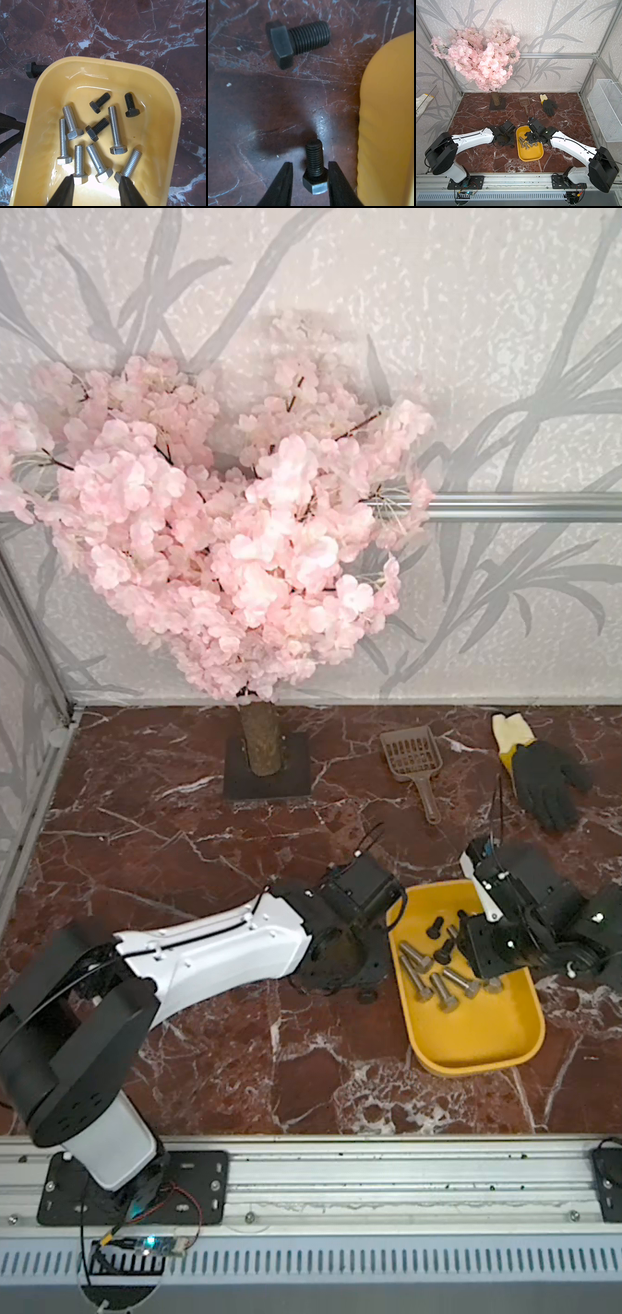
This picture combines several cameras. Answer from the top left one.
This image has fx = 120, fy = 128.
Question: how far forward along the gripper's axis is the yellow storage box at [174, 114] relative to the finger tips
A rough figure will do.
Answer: 0.05 meters

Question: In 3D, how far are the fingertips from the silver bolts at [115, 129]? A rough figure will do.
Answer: 0.09 meters

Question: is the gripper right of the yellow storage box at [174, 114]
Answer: no

